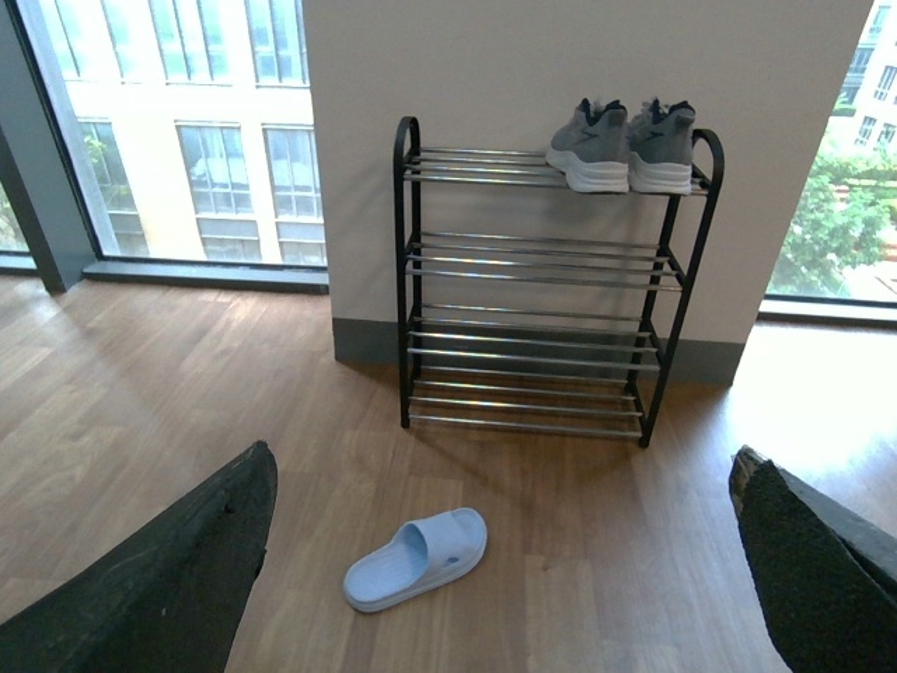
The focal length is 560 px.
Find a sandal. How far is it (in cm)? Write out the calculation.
Location: (418, 557)
Edge pixels: (343, 588), (486, 528)
Apparent size = sqrt((486 - 343)^2 + (588 - 528)^2) = 155 px
Actual size ≈ 22.2 cm
Distance from the camera = focal length * actual size / apparent size = 560 * 22.2 / 155 = 80.2 cm
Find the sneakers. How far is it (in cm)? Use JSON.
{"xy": [625, 145], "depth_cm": 72.9}
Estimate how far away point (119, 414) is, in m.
1.115
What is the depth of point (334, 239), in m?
1.146
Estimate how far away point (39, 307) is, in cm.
152.4
